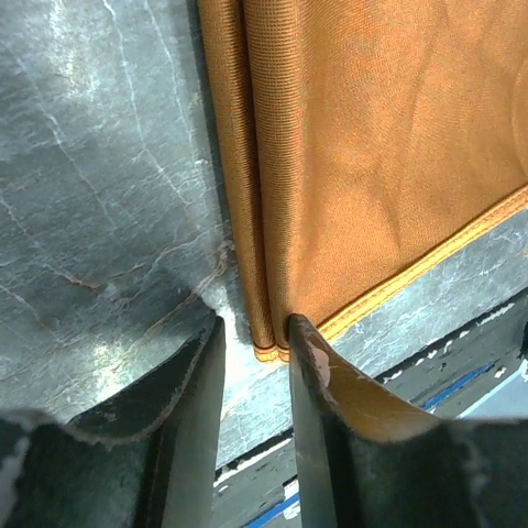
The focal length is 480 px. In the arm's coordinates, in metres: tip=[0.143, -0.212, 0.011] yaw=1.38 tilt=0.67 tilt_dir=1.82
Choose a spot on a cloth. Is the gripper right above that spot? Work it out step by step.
Cloth: at (415, 112)
Where the gripper would land: (248, 320)
Gap right in the picture ≈ 0.067 m
Gap up in the picture ≈ 0.054 m
Picture right, in the arm's axes = (cos(yaw), sin(yaw)) = (cos(1.38), sin(1.38)) = (0.190, 0.982)
Picture up, in the arm's axes = (-sin(yaw), cos(yaw)) = (-0.982, 0.190)
Move = gap right * picture right + gap up * picture up = 0.067 * (0.190, 0.982) + 0.054 * (-0.982, 0.190) = (-0.040, 0.076) m
Target = tip + move = (0.143, -0.212) + (-0.040, 0.076) = (0.103, -0.136) m
Distance to move = sqrt((-0.040)^2 + 0.076^2) = 0.086 m
Lined up (within 0.02 m)? 0.086 >= 0.02, so no
